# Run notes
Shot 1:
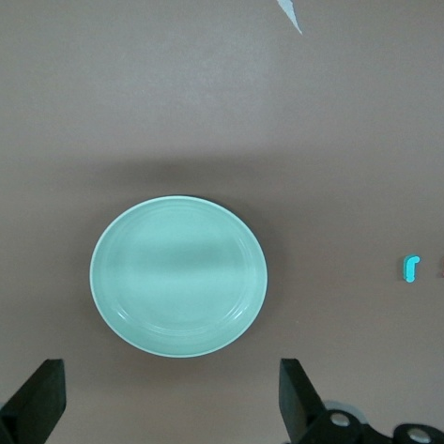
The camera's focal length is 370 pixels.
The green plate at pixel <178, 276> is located 10 in from the end effector's fingertips.
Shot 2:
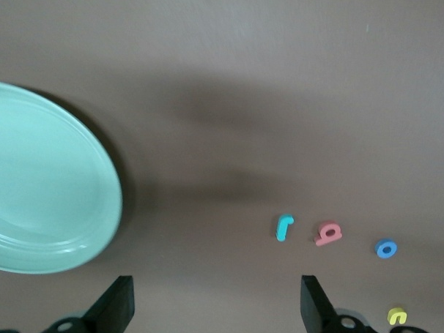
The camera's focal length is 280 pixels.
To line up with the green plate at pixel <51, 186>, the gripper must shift left.
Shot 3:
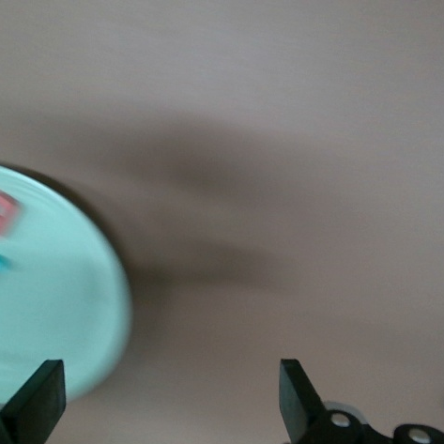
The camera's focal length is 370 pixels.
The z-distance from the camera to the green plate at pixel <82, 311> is 11 in.
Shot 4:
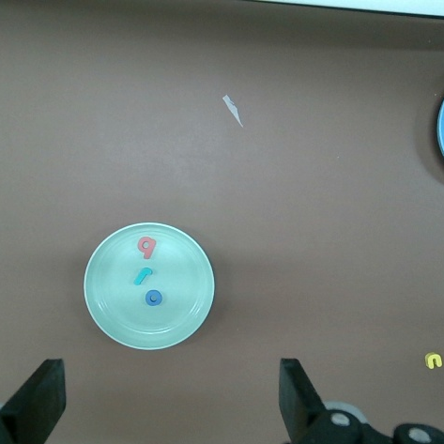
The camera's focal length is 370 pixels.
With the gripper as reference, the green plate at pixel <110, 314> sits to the left.
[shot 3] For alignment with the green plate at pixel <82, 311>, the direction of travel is left.
